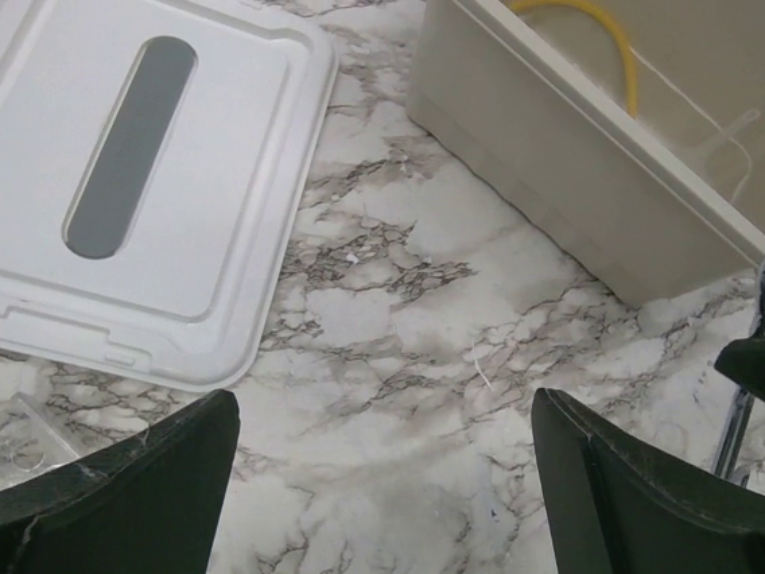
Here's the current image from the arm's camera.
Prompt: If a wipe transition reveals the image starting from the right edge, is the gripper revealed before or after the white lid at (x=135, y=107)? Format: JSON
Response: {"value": "before"}

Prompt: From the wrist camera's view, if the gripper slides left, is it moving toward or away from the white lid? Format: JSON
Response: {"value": "toward"}

